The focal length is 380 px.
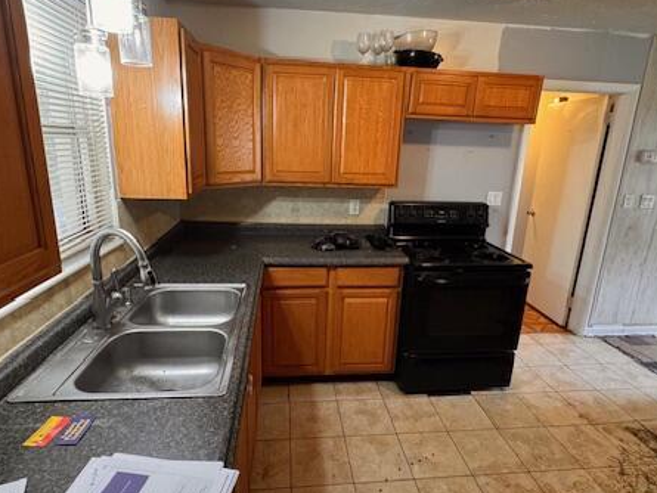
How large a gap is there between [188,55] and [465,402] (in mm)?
2594

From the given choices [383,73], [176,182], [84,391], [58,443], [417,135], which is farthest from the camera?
[417,135]

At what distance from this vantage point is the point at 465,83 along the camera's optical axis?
245 centimetres

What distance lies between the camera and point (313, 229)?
2921 mm

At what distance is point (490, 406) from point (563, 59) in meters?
2.55

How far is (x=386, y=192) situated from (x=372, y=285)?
843mm

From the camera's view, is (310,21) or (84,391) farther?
(310,21)

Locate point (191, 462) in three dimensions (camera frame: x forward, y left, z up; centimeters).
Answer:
(83, 30, -47)

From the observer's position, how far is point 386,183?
101 inches

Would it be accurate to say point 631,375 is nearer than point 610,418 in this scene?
No

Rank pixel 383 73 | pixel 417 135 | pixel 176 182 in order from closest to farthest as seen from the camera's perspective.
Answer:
pixel 176 182 → pixel 383 73 → pixel 417 135

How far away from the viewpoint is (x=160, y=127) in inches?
70.3

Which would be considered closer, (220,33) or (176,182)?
(176,182)

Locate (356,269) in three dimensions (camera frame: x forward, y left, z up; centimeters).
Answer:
(239, -18, -14)

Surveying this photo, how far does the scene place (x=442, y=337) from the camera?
8.05 feet

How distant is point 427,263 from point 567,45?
202 centimetres

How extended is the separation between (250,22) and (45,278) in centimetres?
237

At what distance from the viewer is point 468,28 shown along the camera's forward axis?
2687mm

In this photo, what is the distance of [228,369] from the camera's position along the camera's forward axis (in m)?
1.18

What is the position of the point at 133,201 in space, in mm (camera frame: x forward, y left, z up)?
(2001, 1046, 243)

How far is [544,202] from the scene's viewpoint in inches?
147

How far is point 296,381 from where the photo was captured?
262 centimetres

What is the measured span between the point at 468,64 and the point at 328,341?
2229mm
